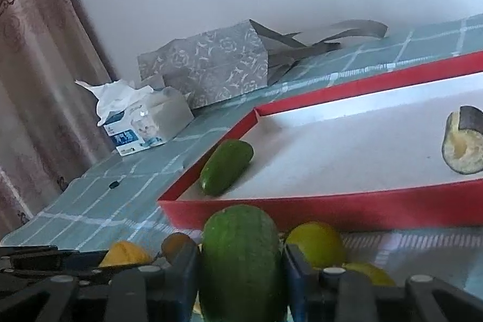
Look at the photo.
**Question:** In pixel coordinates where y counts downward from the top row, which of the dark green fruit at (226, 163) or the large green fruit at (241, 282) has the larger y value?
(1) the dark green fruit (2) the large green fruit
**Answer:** 2

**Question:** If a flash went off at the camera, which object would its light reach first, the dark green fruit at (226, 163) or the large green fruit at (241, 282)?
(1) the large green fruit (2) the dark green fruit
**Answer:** 1

